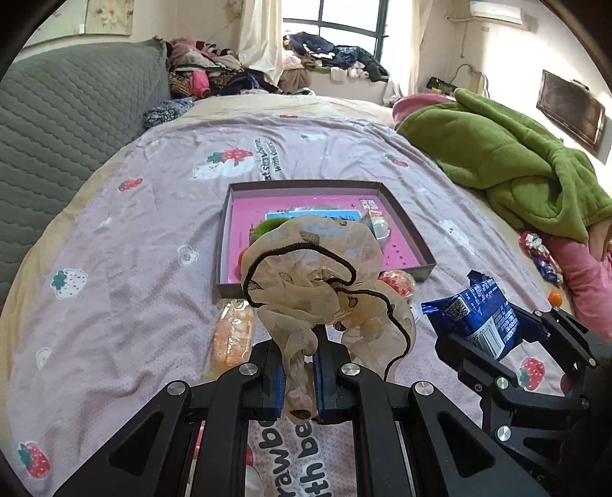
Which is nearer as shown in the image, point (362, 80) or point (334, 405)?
point (334, 405)

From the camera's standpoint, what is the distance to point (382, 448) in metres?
0.042

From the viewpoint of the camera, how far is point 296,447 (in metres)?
0.164

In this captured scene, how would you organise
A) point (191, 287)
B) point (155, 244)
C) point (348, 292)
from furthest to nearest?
point (155, 244)
point (191, 287)
point (348, 292)

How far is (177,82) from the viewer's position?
1.121 metres

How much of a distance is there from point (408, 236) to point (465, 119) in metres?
0.553

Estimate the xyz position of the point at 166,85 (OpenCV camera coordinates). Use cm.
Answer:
(-90.1, -117.6, 104.0)

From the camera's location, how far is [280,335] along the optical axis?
0.086 meters

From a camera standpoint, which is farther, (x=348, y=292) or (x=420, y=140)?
(x=420, y=140)

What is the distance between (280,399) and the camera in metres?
0.071

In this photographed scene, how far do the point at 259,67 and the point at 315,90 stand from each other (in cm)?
80.9

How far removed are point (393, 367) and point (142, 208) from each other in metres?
0.479

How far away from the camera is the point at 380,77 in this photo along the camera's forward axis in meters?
2.072

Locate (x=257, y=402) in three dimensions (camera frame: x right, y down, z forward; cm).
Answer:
(-1.5, 4.6, 6.7)

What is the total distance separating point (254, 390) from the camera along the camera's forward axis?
73mm

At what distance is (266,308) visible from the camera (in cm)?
9.0

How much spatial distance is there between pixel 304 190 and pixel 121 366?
15.99 inches

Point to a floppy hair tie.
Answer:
(324, 267)
